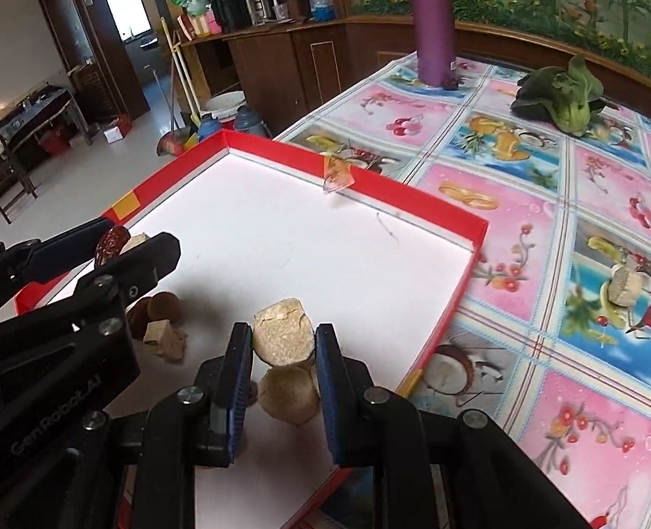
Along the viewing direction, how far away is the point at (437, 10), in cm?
33.1
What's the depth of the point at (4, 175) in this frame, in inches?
79.8
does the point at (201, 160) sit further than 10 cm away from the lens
Yes.
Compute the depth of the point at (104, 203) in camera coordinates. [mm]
1727
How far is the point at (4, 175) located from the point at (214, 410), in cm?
385.5
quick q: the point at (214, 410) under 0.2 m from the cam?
Yes.
